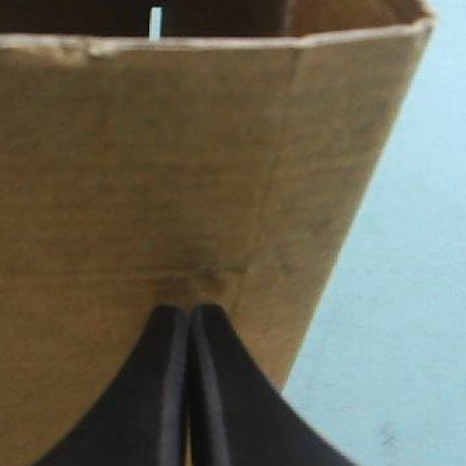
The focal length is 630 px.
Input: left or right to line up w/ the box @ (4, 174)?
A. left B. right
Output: A
